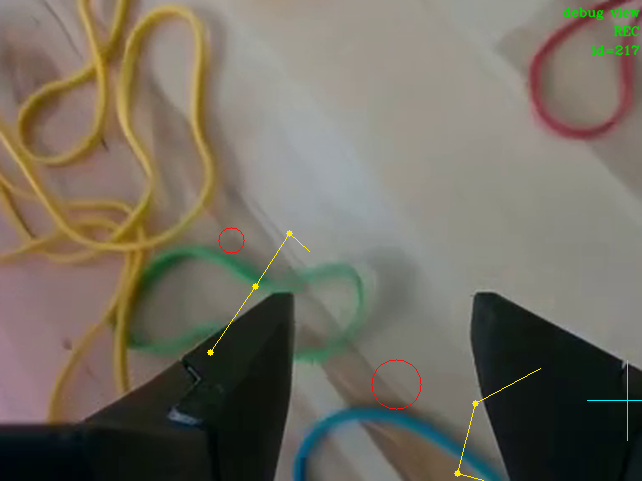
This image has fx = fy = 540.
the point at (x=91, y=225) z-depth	7 inches
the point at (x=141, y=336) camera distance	6 inches
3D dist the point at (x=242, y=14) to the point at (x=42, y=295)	4 inches
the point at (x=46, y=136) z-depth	7 inches
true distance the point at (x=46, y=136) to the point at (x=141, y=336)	3 inches
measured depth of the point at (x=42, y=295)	7 inches
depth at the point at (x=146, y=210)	7 inches
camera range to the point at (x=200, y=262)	6 inches
